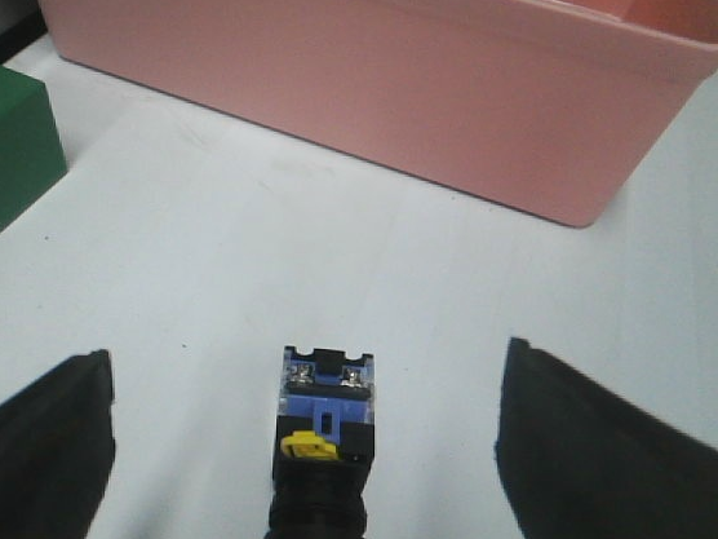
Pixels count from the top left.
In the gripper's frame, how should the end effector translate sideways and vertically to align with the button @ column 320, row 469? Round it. The in-plane displacement from the gripper axis to the button @ column 320, row 469 amounts to 1 cm to the right and 5 cm down.
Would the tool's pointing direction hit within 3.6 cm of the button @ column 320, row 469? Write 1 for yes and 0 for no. 0
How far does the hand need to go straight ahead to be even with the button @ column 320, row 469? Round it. Along the gripper's pointing direction, the button @ column 320, row 469 lies ahead of the fingertips by 5 cm.
